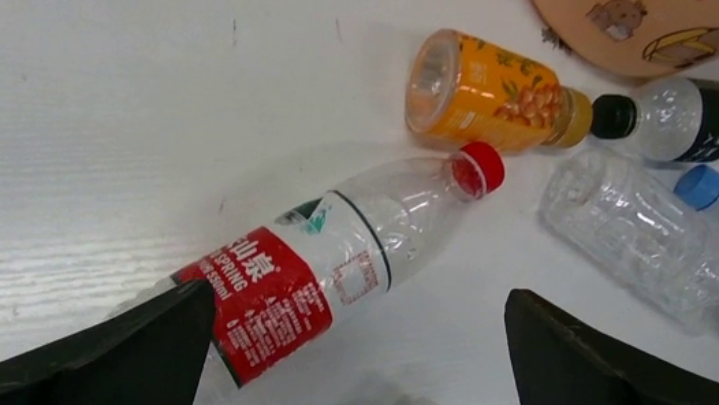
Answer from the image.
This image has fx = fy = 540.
With a barrier placed midway between the orange bottle at <475, 89> and the smooth black cap at <614, 121>, which side of it in the image, left or right, would the arm reach to grab the smooth black cap at <614, 121>?
Right

With the picture turned half a revolution, where would the gripper lie relative to the orange bottle at <475, 89>, left or right?
Right

Of the two sideways gaps around the small bottle at <677, 119>, is the gap to the left border the smaller one?
No

Does a rightward nudge carry the small bottle at <677, 119> away from the centre or toward the centre of the image?
Away from the centre

